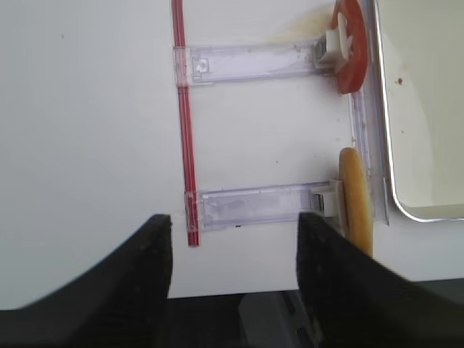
The Euclidean distance from the gripper fingertips to the tomato slice is 22 centimetres.
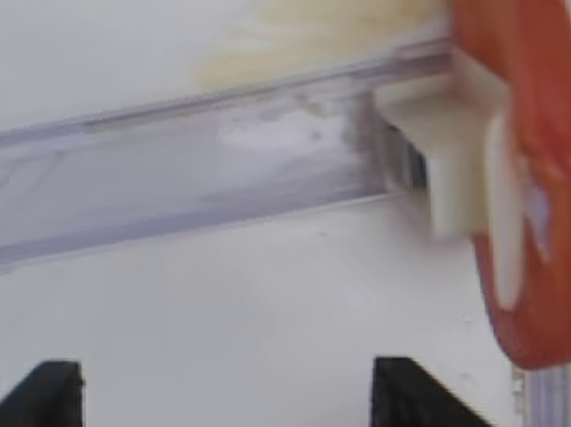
The Euclidean distance from the gripper fingertips to the tomato slice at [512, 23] is 8 centimetres.
